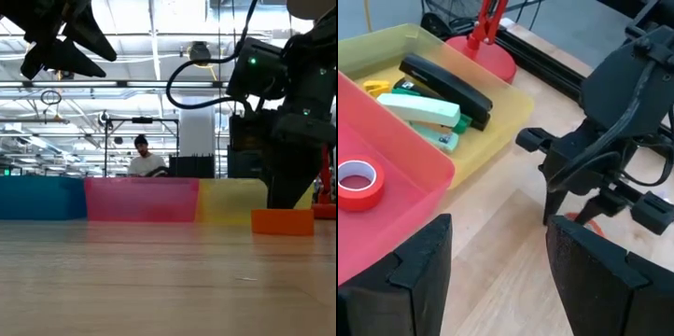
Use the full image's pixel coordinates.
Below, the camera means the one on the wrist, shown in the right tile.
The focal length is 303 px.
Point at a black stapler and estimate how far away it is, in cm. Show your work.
Pixel: (445, 86)
Opposite edges: (407, 54), (489, 119)
Apparent span = sqrt((489 - 407)^2 + (119 - 54)^2) = 105 px
Actual span ≈ 15.4 cm
Depth = focal length * actual span / apparent span = 303 * 15.4 / 105 = 44.4 cm
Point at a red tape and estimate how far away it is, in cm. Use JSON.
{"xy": [355, 183], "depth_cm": 34.5}
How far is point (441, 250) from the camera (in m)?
0.084
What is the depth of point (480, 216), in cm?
36.6
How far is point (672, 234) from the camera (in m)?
0.425
